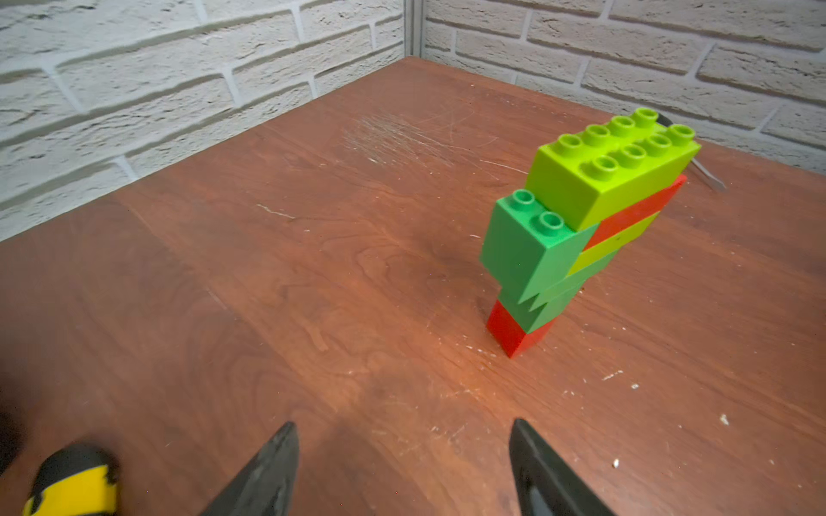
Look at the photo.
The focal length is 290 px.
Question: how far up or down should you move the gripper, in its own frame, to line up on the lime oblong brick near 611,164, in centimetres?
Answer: 7.1 cm up

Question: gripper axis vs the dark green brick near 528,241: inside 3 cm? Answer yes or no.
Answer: No

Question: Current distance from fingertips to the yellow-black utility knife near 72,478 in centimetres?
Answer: 21.1 cm

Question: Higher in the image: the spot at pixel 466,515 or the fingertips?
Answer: The fingertips

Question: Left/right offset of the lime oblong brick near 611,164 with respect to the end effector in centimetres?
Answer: 7.9 cm to the right

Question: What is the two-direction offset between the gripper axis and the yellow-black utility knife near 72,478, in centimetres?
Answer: 19.0 cm to the left / 8.6 cm down

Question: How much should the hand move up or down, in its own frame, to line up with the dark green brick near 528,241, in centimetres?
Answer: 4.0 cm up

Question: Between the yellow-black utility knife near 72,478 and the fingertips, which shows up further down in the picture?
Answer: The yellow-black utility knife near 72,478

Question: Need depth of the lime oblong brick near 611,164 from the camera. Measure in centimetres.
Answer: 11.1 cm

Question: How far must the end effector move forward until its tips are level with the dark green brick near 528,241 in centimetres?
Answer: 5.4 cm

